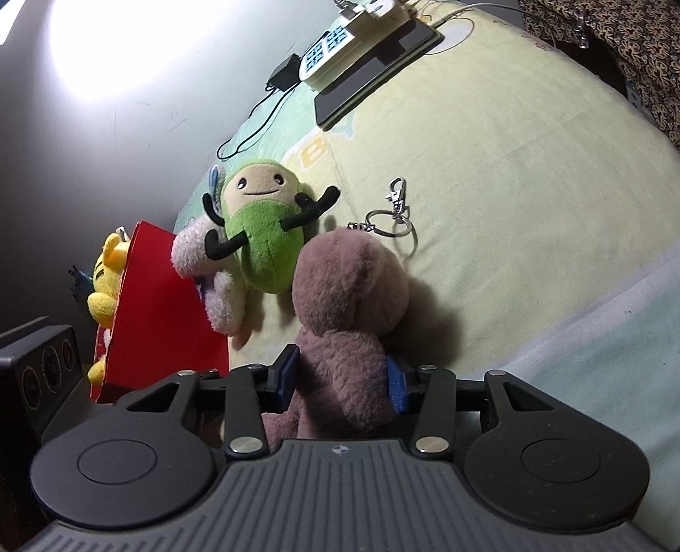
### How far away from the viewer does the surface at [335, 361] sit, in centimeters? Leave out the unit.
12.4

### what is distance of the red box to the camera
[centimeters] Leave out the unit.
28.3

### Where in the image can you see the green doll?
[264, 230]

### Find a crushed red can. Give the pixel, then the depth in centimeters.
No crushed red can in view

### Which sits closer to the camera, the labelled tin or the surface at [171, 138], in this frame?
No labelled tin in view

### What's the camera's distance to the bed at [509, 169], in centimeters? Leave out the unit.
15.5

